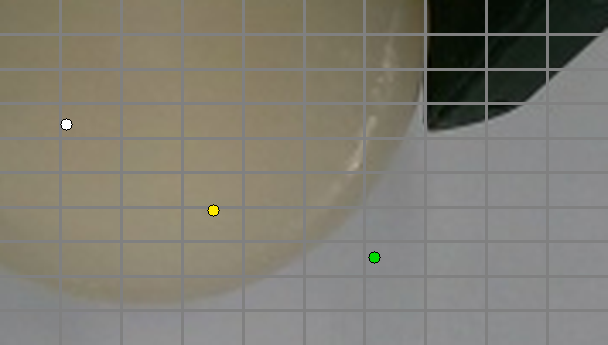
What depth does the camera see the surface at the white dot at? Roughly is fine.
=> I'd estimate 8 cm.
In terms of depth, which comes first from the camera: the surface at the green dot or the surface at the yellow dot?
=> It's the surface at the yellow dot.
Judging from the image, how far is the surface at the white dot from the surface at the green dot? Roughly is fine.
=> Roughly 6 cm in a straight line.
